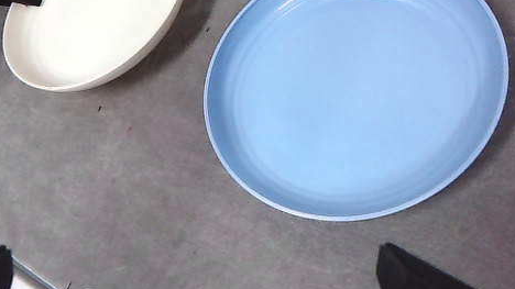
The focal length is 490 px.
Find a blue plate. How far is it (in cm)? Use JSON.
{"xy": [358, 79], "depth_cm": 35.4}
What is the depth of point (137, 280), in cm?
38.1
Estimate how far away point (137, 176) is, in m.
0.412
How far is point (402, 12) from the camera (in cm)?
35.4
